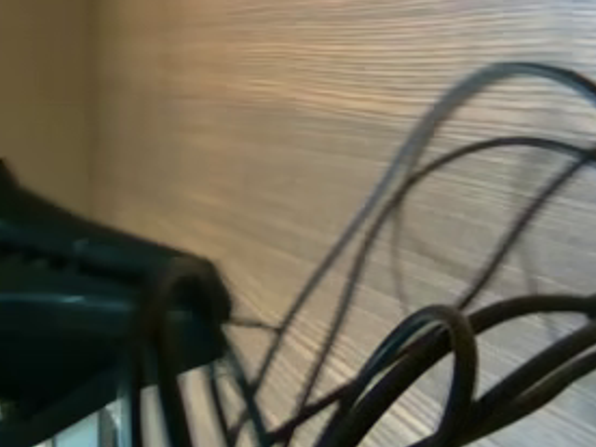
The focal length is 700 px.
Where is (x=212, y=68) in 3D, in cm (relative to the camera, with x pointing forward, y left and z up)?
(52.9, 6.5, 11.7)

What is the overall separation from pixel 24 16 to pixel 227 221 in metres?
0.433

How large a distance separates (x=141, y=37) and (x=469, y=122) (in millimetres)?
435

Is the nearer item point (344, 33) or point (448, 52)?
point (448, 52)

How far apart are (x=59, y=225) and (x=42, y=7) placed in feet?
2.382

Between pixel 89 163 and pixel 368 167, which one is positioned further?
pixel 89 163

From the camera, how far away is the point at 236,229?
1.665 ft

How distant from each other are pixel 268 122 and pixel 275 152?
0.067 ft

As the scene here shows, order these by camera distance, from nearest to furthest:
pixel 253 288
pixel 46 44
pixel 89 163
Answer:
pixel 253 288, pixel 46 44, pixel 89 163

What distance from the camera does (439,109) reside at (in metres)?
0.328

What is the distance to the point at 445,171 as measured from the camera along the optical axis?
32.6 cm

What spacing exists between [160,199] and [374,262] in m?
0.317

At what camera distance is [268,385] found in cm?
47.8

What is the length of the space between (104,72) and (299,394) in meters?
0.493

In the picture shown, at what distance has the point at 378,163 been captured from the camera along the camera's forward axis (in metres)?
0.365

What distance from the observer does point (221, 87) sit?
516 mm

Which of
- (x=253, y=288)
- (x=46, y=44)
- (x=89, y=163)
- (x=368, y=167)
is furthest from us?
(x=89, y=163)

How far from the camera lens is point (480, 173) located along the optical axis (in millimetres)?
309

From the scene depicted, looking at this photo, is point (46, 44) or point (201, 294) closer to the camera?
point (201, 294)

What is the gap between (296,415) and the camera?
443 millimetres

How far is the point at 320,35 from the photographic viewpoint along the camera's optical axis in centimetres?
40.2

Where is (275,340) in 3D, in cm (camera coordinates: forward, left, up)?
(46.7, 1.6, -7.7)

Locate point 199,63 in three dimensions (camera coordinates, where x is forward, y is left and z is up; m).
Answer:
(0.549, 0.078, 0.125)
